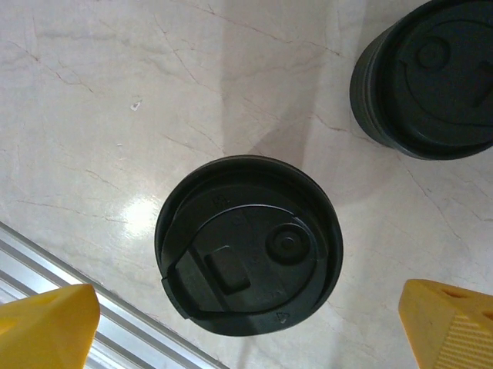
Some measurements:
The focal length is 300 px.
[request] Assuming they are the same real size, which would fill less of this camera's frame, the metal rail at 47,261 or the takeout coffee at 249,245?
[reply] the metal rail
[request] If you average the pixel positions of the metal rail at 47,261 and the takeout coffee at 249,245, is the result to the left or right of the takeout coffee at 249,245?
[reply] left
[request] If the camera pans steadily, which direction, right or left, keeps the metal rail at 47,261 in view the longest?
[reply] left
[request] If a torch held at the camera lights two identical objects, which ends up lit more strongly, the metal rail at 47,261 or the takeout coffee at 249,245?
[reply] the takeout coffee
